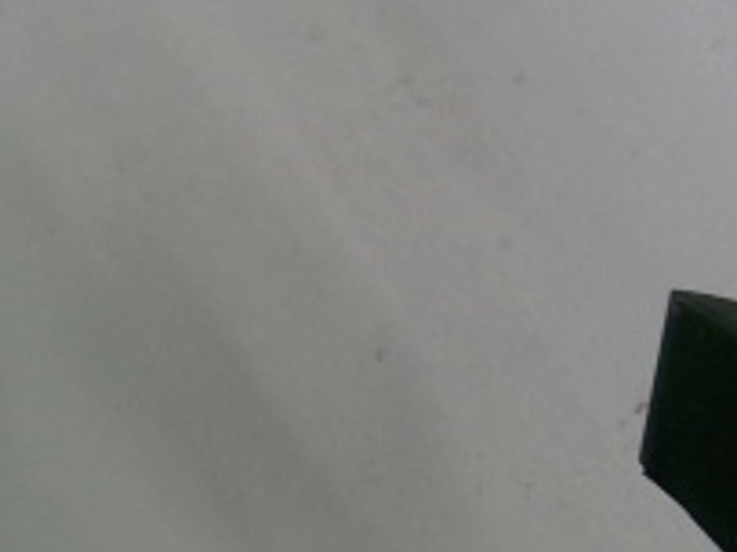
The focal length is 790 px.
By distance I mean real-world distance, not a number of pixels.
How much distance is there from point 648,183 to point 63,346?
0.129 m

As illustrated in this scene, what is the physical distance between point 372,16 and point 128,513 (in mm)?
117

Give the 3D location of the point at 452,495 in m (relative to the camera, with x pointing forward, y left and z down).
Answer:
(0.175, -0.017, 0.047)

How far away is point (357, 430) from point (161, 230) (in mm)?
59

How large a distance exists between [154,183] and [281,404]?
5.4cm

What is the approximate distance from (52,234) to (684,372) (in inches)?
4.66

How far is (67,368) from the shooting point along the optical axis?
159 millimetres

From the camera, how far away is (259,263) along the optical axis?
0.166 m

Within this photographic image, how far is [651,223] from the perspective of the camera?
0.182 metres

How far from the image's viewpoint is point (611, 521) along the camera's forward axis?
182mm

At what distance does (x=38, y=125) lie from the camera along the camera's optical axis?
0.156 metres

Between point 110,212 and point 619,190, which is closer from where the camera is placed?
point 110,212

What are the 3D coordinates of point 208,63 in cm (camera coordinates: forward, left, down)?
(16.3, 3.4, -4.5)

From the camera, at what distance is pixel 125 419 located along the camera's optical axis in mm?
161

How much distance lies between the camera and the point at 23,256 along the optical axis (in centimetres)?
15.6

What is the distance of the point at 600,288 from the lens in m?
0.180

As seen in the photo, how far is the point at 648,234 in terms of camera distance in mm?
182

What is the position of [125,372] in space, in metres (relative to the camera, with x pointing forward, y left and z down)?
(0.161, 0.051, 0.020)

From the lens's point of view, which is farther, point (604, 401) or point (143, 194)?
point (604, 401)

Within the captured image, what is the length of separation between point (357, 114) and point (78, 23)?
62 mm
